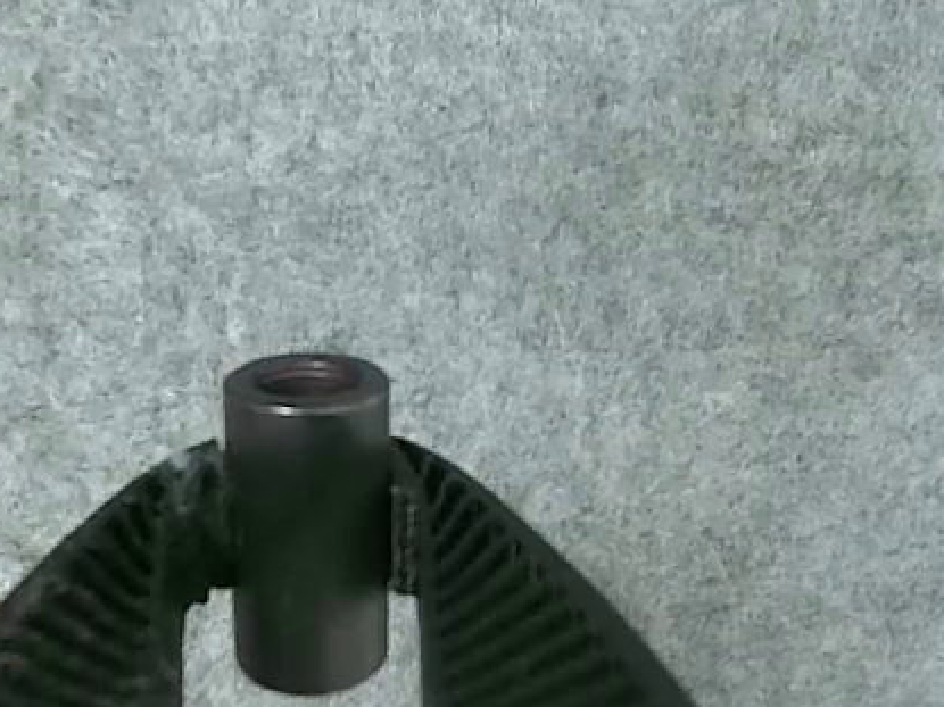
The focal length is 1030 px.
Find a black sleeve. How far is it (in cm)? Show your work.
Pixel: (305, 526)
Edge pixels: (308, 353), (308, 694)
Size in the image = 694 - 353 = 341 px
Real size: about 4.4 cm
Distance = focal length * real size / size in the image = 1030 * 4.4 / 341 = 13.3 cm
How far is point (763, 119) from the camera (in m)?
0.218
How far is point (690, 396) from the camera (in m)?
0.226
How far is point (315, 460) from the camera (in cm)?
12.2
